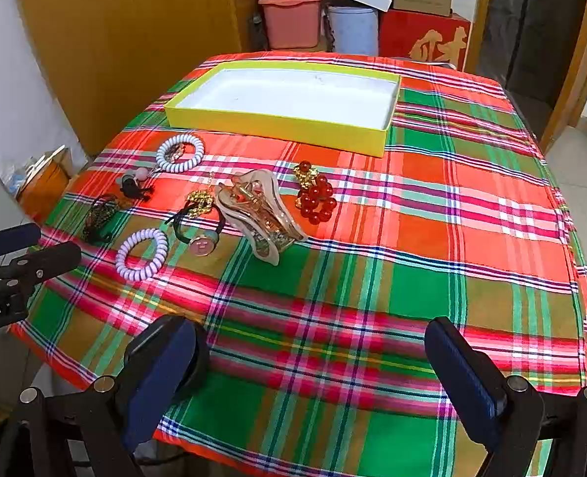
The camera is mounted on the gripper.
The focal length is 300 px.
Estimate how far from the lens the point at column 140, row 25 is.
approximately 664 millimetres
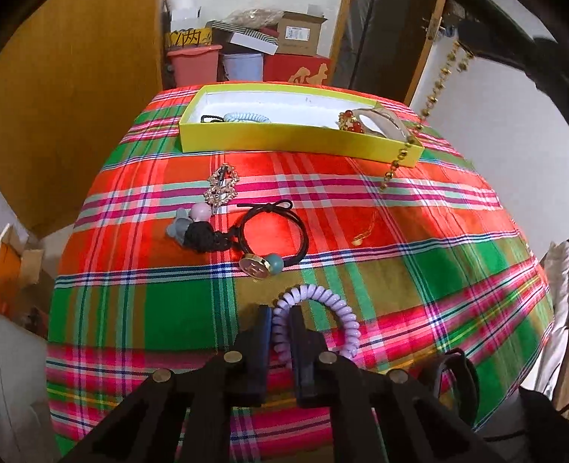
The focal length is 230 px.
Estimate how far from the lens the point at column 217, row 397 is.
approximately 53 millimetres
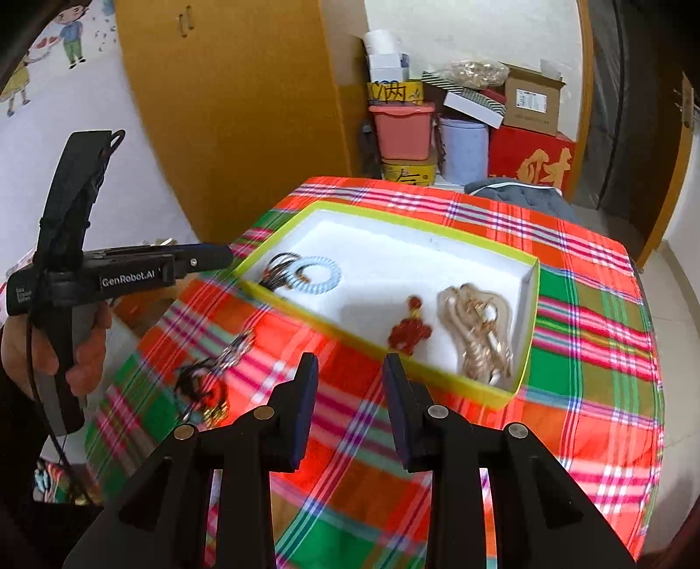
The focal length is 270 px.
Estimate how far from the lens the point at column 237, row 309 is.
approximately 274 millimetres
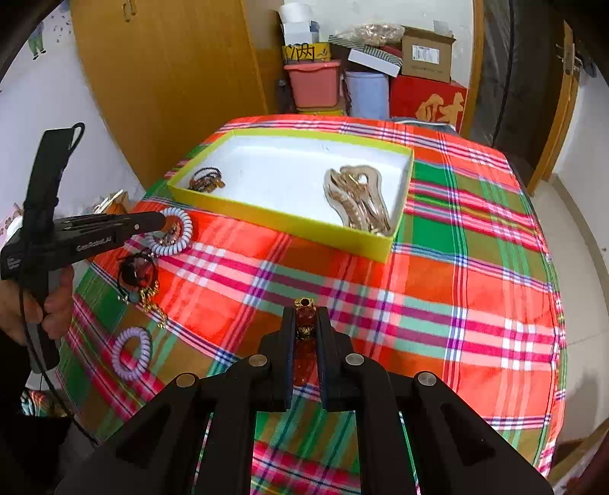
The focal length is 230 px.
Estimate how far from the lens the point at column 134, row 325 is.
approximately 182 millimetres
